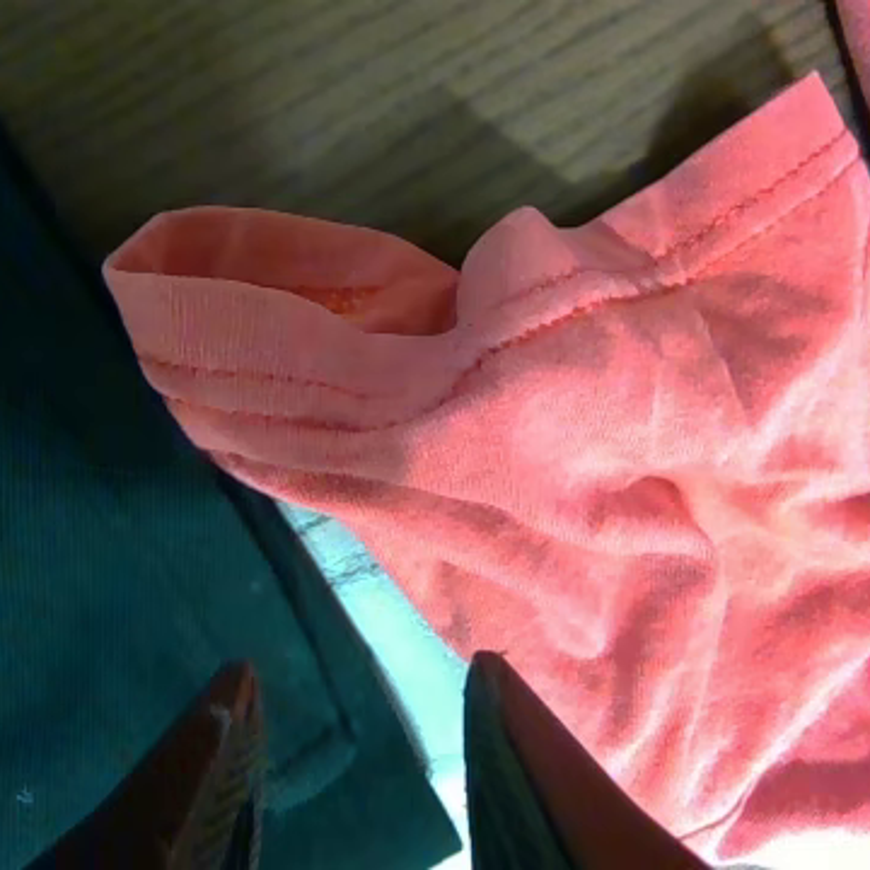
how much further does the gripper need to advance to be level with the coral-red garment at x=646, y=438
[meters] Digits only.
0.043

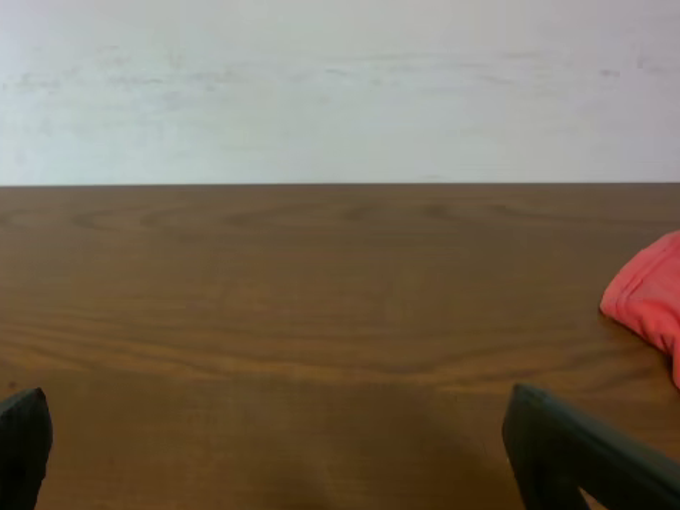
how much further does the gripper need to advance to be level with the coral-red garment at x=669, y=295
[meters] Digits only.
0.232

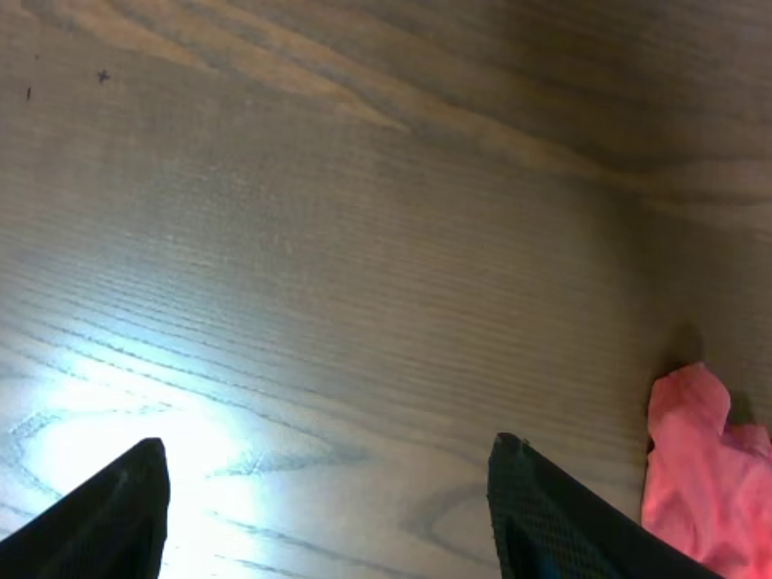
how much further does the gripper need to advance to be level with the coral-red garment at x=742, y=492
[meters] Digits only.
0.141

